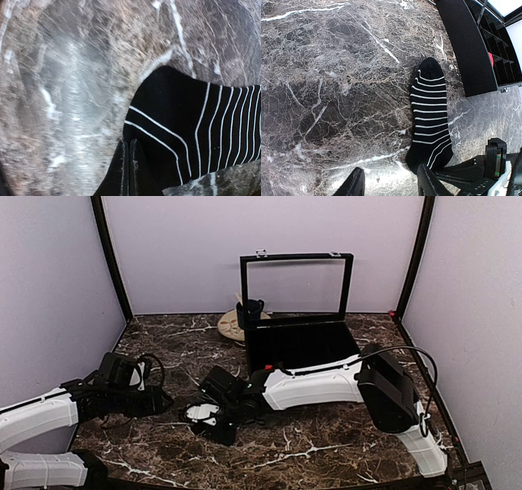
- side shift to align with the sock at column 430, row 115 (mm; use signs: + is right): 64
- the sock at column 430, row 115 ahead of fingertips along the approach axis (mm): 121
